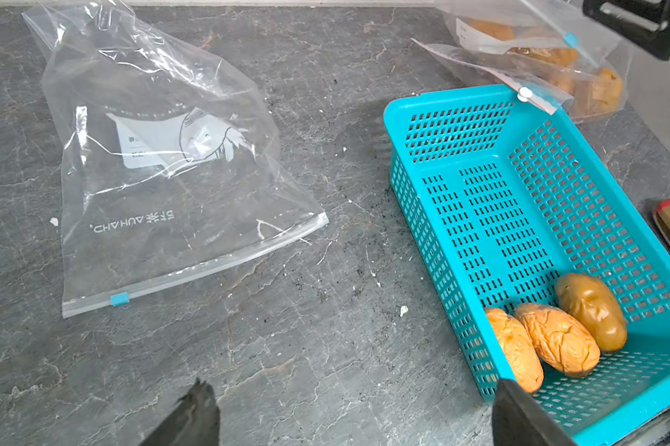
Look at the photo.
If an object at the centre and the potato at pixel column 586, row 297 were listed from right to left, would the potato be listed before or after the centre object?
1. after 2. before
2
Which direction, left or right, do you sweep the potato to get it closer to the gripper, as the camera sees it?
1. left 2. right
1
